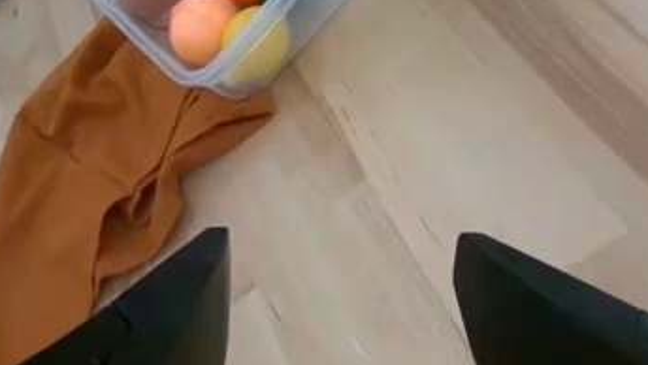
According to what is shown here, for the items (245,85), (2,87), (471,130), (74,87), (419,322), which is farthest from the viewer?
(2,87)

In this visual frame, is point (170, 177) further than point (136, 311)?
Yes

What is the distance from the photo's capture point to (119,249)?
0.41 metres

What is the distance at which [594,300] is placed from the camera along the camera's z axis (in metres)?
0.08

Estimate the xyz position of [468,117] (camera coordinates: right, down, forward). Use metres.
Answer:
(0.080, -0.037, 0.352)

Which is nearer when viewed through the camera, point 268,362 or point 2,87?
point 268,362

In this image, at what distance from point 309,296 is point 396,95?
0.13 m

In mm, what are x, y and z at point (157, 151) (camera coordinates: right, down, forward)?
(-119, -22, 428)

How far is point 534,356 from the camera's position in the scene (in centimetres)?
8.7

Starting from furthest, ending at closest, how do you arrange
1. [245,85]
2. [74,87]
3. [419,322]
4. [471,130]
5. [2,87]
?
[2,87], [74,87], [245,85], [471,130], [419,322]

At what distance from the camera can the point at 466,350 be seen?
30.7 cm

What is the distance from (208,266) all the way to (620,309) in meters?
0.06

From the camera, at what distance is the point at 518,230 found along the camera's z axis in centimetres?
31.7

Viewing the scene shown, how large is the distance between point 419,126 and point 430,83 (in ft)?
0.09

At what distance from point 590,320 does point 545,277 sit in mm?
14

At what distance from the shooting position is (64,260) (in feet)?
1.42

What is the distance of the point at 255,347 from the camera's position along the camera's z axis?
1.164ft

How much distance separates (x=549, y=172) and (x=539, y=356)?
0.829 feet

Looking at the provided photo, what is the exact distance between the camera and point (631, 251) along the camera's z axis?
0.29m

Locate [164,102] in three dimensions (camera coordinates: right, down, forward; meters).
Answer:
(-0.119, -0.059, 0.444)

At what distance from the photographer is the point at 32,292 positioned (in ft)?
1.44

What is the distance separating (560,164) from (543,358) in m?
0.26

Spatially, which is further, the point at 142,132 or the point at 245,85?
the point at 142,132
